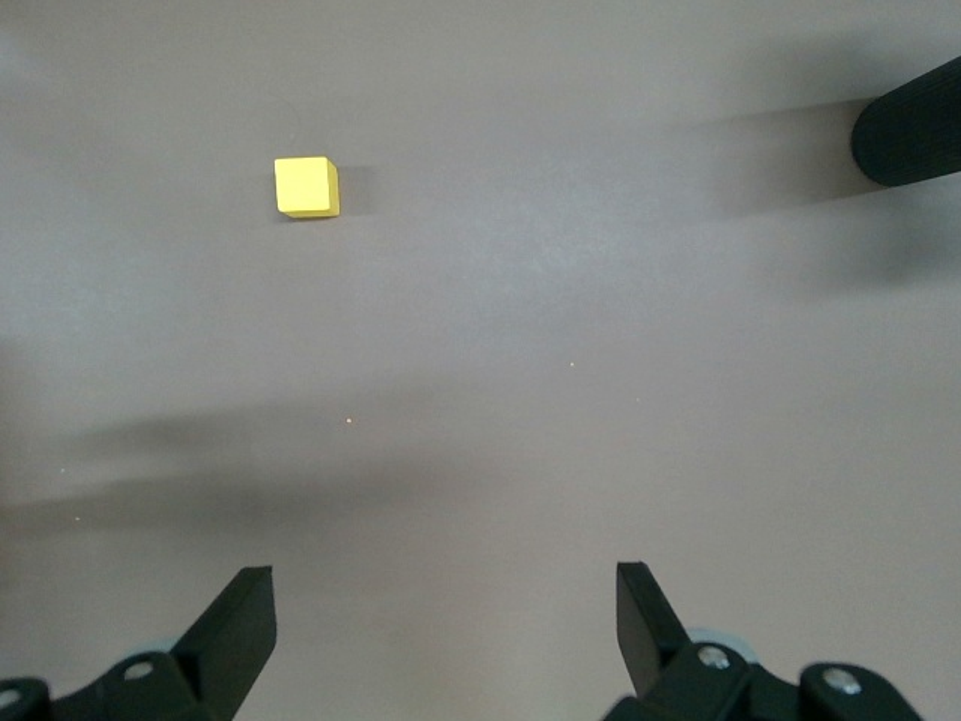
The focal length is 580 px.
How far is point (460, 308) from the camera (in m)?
0.611
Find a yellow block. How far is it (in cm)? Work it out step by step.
Pixel: (308, 194)
Endpoints: (277, 187), (337, 187)
Span in pixels = 337 − 277 = 60 px
Real span ≈ 5.5 cm
Distance = focal length × real span / span in pixels = 580 × 5.5 / 60 = 53.2 cm
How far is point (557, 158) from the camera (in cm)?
59.7
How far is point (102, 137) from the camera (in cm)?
58.3
